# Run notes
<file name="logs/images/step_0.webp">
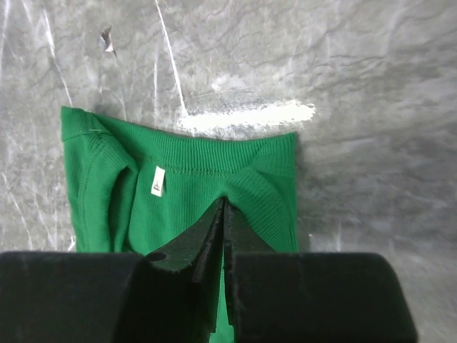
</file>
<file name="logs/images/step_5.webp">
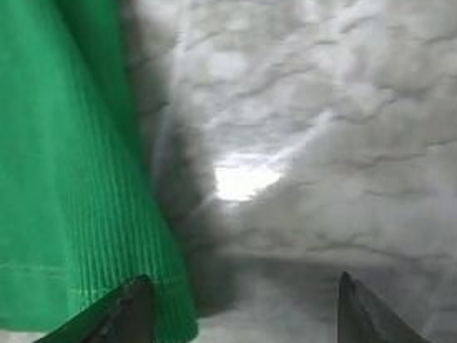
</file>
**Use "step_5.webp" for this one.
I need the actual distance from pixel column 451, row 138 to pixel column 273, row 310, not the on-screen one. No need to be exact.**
0.06 m

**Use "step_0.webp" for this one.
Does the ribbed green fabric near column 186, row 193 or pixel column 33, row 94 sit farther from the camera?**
pixel column 33, row 94

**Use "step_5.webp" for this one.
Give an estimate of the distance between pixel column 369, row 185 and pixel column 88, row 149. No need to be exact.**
0.07 m

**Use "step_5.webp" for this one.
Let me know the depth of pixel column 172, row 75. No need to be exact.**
0.16 m

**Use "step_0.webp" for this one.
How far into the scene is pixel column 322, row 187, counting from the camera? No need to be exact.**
0.15 m

